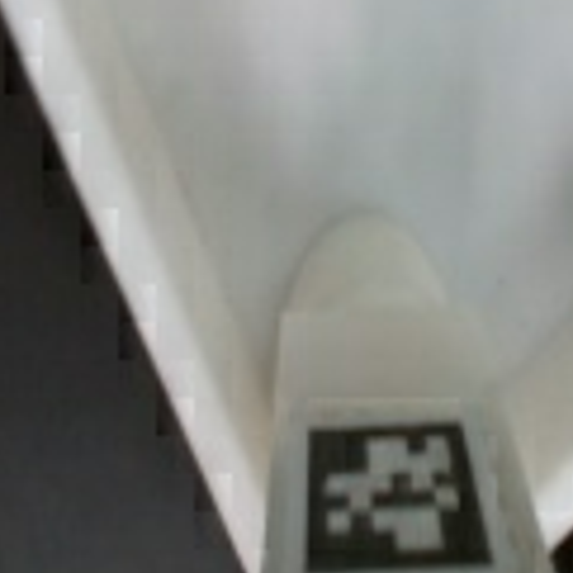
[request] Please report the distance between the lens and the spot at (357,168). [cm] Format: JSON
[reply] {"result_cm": 14.1}
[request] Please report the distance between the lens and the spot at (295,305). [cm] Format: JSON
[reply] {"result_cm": 13.8}
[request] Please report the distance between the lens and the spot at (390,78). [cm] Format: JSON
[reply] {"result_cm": 13.8}
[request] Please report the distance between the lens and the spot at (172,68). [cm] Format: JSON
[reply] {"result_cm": 13.8}
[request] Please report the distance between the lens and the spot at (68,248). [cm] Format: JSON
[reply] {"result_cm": 14.6}
